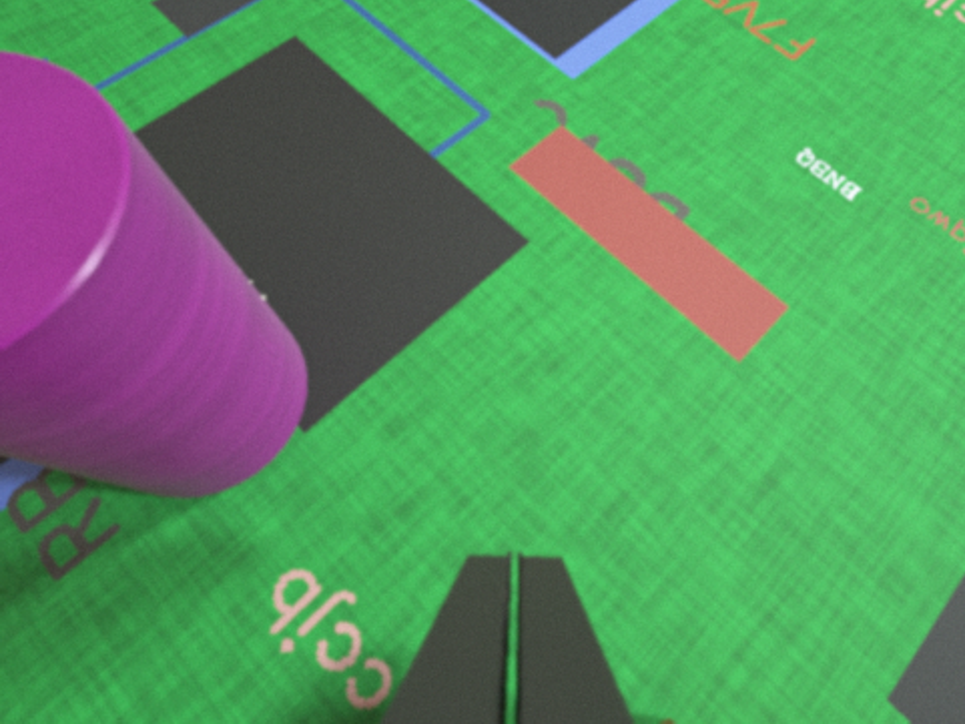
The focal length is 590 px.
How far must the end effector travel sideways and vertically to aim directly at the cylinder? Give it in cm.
Left: 4.9 cm, then up: 4.3 cm.
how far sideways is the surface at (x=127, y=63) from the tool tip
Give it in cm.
Left: 12.0 cm.
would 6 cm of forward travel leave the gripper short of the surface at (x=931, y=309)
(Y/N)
Y.
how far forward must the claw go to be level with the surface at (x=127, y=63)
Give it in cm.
Approximately 10.7 cm.
